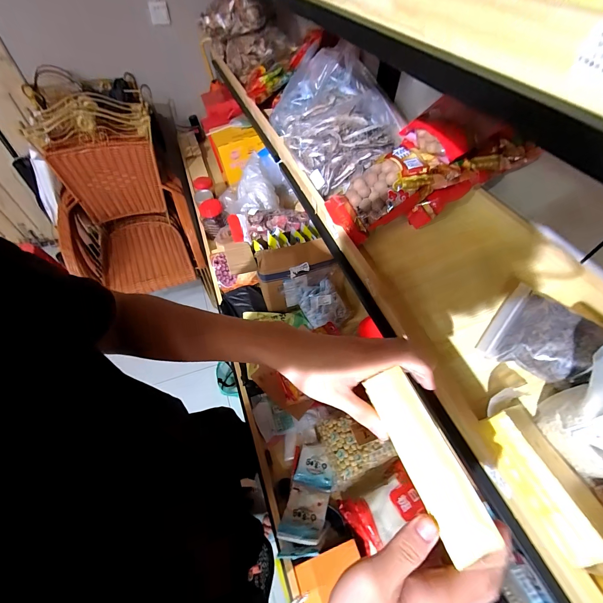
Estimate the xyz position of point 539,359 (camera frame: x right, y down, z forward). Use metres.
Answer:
(0.337, 0.083, 0.406)

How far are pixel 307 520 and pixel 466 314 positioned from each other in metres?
0.545

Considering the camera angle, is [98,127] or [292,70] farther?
[98,127]

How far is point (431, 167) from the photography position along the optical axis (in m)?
0.554

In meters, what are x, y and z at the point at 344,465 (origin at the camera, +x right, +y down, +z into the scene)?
(0.090, 0.344, 0.601)

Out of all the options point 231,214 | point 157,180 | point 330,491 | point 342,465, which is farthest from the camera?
point 157,180

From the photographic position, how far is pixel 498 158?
0.562m

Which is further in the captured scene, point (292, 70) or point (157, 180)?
point (157, 180)

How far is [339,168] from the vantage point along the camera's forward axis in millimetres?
706

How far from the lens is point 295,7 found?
0.549m

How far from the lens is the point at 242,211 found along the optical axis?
3.567 ft

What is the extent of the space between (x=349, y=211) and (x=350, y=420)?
458 millimetres

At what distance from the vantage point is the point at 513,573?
528mm

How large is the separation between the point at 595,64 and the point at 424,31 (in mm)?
200

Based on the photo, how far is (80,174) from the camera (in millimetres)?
1205

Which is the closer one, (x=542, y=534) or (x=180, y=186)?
(x=542, y=534)

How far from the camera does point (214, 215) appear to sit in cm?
117.7

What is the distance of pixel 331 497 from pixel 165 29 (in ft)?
7.651

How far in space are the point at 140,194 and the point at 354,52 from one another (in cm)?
111.7

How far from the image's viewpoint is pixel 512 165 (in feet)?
1.832

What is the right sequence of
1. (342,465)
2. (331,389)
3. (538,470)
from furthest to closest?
(342,465), (538,470), (331,389)

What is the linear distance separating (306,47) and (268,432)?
1.168 metres

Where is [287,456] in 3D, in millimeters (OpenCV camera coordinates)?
(-36, 401, 744)
